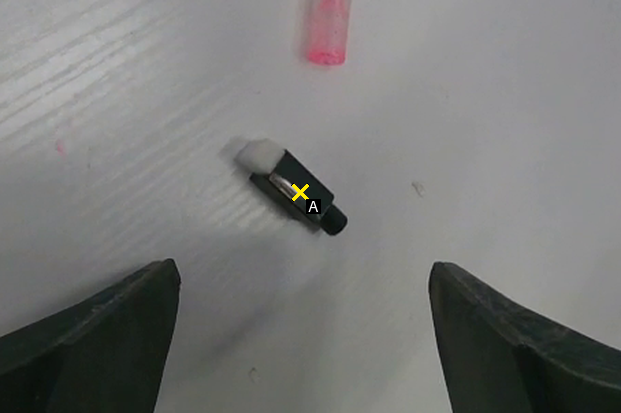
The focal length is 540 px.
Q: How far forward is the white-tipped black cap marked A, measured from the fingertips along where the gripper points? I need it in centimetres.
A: 2.5 cm
